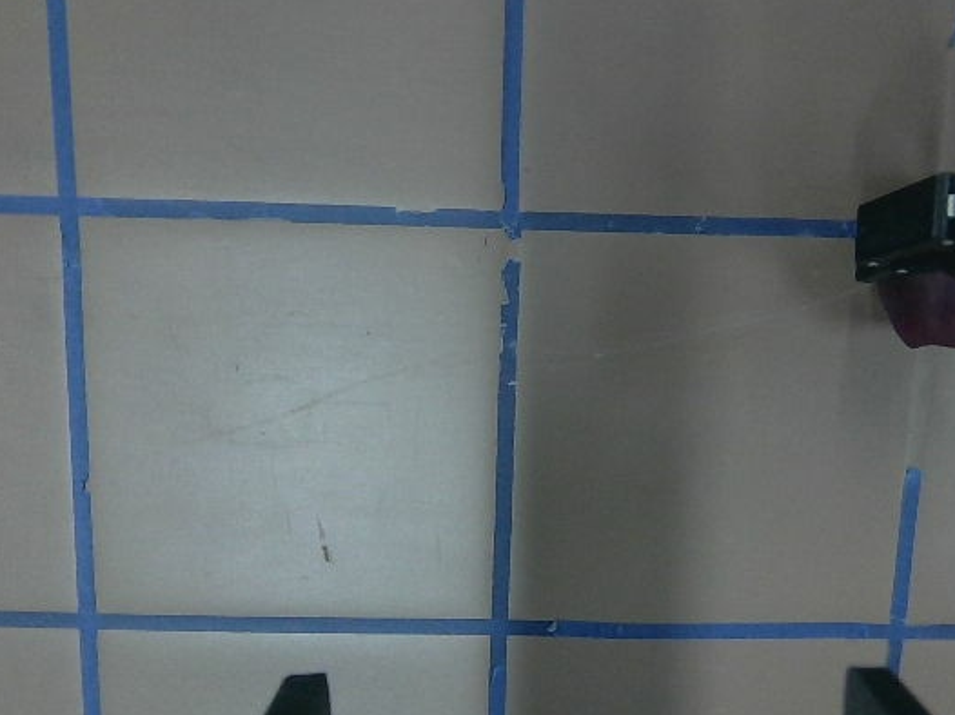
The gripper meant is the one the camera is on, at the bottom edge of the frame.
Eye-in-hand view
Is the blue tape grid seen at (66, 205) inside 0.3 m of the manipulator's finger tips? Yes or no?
No.

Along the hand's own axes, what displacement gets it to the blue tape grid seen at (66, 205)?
0.257 m to the left / 0.121 m up / 0.306 m forward.

